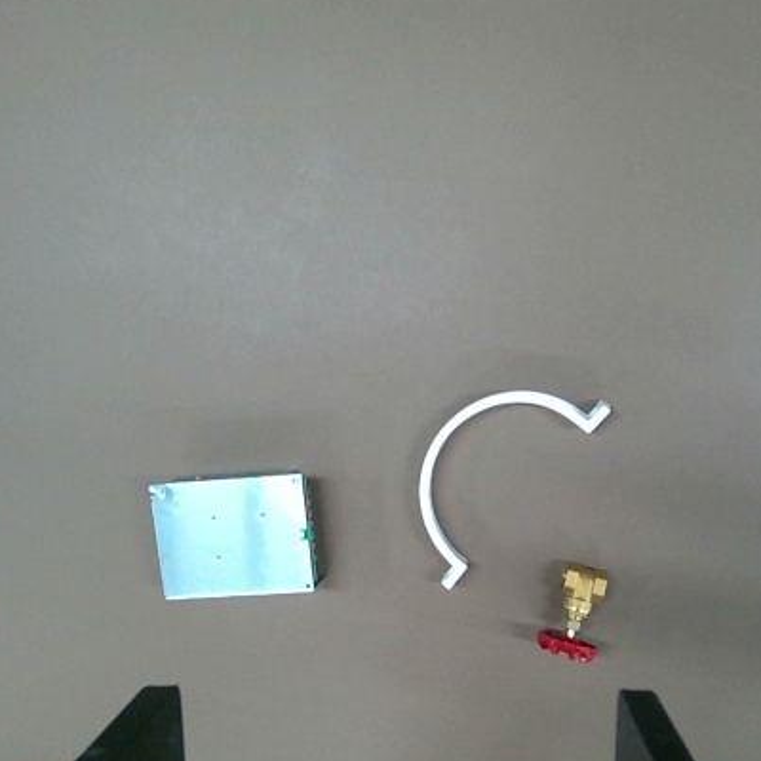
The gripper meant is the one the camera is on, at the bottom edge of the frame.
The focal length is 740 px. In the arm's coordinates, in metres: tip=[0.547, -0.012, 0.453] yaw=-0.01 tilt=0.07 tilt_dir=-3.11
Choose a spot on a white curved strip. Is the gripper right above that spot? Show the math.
White curved strip: at (522, 396)
Spot straight below the gripper: (473, 475)
Offset right in the picture ≈ 0.040 m
Offset up in the picture ≈ 0.065 m
Picture right, in the arm's axes = (cos(yaw), sin(yaw)) = (cos(-0.01), sin(-0.01)) = (1.000, -0.010)
Picture up, in the arm's axes = (-sin(yaw), cos(yaw)) = (0.010, 1.000)
Move = offset right * picture right + offset up * picture up = 0.040 * (1.000, -0.010) + 0.065 * (0.010, 1.000) = (0.041, 0.065) m
Target = tip + move = (0.547, -0.012) + (0.041, 0.065) = (0.588, 0.053) m
Distance to move = sqrt(0.041^2 + 0.065^2) = 0.077 m
Lined up (within 0.02 m)? 0.077 >= 0.02, so no
